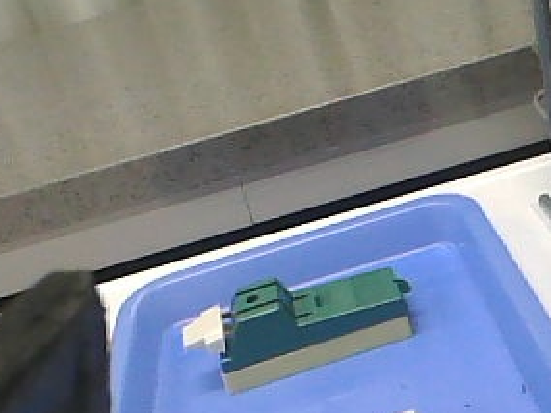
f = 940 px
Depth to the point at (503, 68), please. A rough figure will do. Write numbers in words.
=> Seventy-two centimetres.
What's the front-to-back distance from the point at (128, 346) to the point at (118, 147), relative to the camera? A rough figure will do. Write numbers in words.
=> Fourteen centimetres.
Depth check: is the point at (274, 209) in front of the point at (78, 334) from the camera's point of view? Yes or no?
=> No.
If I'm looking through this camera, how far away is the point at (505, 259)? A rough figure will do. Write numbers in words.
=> Fifty-eight centimetres.
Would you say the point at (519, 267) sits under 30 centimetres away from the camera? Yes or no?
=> No.
